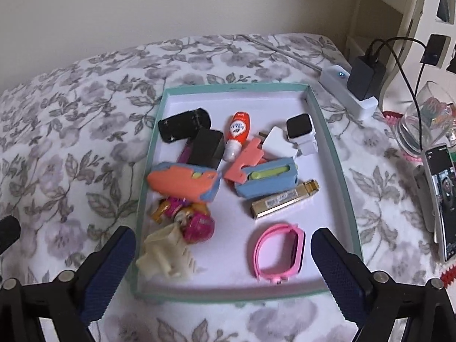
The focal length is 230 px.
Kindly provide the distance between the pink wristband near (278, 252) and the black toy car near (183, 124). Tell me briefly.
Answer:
Approximately 7.7 in.
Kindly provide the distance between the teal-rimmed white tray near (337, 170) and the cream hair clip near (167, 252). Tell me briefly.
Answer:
Approximately 8.3 in.
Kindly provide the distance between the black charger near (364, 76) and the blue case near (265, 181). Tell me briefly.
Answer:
Approximately 9.0 in.
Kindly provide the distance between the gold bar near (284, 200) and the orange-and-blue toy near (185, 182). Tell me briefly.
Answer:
Approximately 4.1 in.
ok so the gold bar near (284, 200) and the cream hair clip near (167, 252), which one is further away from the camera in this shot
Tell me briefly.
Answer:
The gold bar is farther.
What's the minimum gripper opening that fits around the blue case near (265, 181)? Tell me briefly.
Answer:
Somewhere near 1.5 in.
